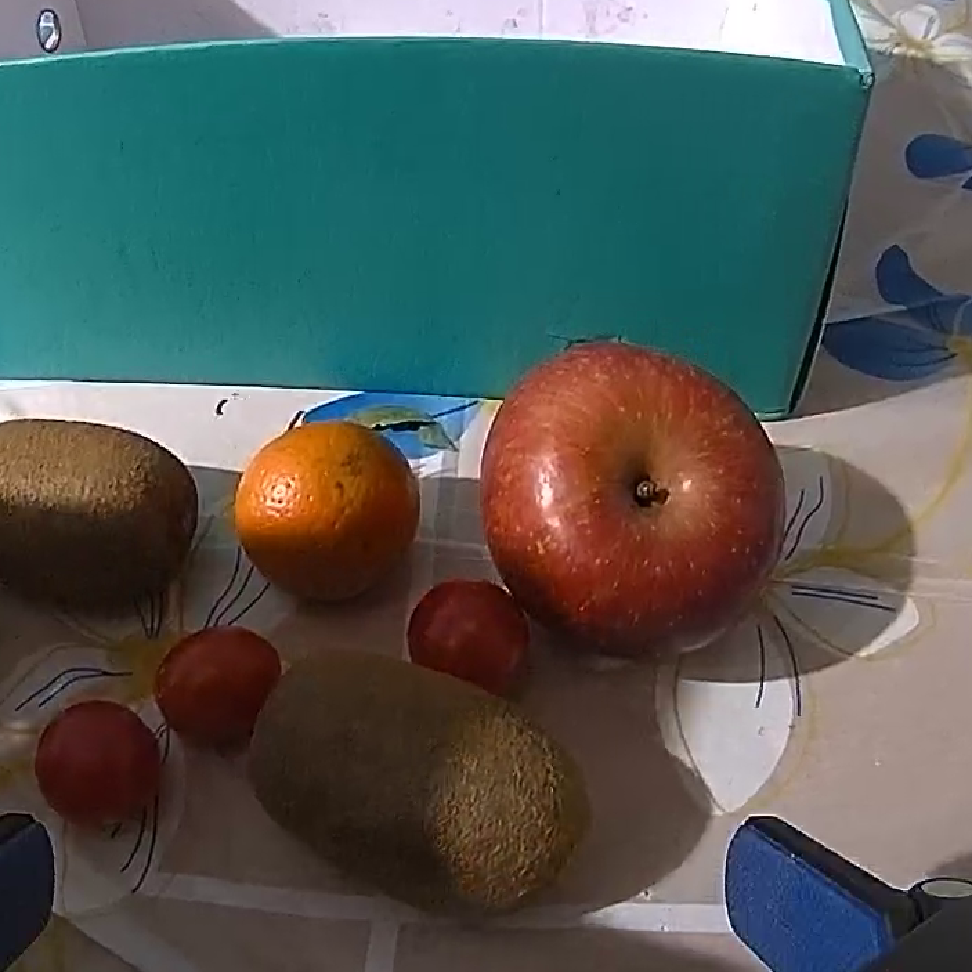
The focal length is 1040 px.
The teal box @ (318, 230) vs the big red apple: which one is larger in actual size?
The teal box.
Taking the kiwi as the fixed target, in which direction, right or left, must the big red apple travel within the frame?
Left.
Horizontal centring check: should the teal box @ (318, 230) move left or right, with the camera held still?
Right.
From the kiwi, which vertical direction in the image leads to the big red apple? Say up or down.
Up.
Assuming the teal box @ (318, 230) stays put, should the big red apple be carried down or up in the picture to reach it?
Up.
